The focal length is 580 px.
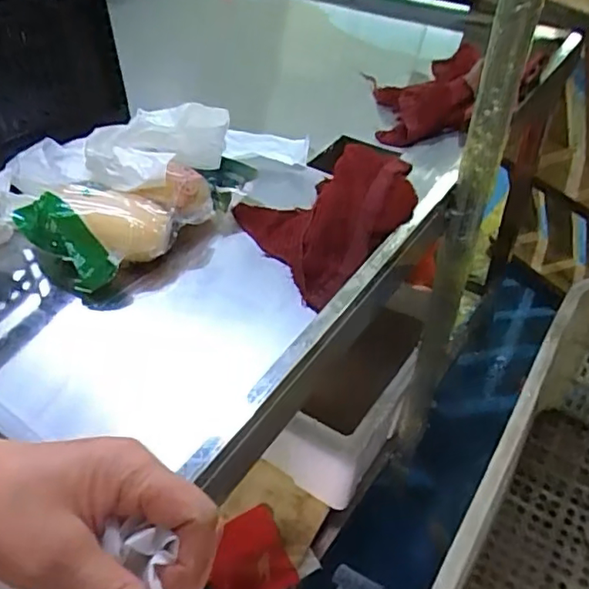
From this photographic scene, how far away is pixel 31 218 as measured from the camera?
65.7 cm

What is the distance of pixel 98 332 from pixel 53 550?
0.55m

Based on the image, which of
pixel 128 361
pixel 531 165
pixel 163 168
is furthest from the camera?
pixel 531 165

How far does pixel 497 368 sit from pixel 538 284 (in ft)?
1.00

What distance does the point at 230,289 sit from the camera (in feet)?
2.13

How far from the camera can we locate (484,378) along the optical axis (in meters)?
1.48

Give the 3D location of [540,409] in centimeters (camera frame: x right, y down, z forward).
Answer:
(43.5, 20.3, 103.0)

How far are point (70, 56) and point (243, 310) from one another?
0.44m

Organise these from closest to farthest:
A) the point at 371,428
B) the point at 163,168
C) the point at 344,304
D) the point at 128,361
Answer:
the point at 344,304 < the point at 163,168 < the point at 128,361 < the point at 371,428

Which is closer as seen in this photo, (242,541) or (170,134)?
(170,134)

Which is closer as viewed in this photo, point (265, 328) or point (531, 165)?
point (265, 328)

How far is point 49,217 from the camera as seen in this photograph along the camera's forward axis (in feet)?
2.09

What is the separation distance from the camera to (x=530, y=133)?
1184 millimetres

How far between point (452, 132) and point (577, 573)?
2.205 feet

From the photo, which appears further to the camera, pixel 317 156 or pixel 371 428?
pixel 371 428

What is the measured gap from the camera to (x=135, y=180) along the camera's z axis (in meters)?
0.66

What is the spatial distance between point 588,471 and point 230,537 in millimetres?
607

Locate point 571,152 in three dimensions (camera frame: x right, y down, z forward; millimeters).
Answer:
(575, -295, 1211)

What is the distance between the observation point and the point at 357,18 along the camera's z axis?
3.920 feet

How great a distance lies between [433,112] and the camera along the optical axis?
2.725ft

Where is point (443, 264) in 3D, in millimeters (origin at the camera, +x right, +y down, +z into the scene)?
(201, -41, 787)

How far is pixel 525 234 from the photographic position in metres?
1.65

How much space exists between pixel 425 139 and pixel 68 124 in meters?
0.52
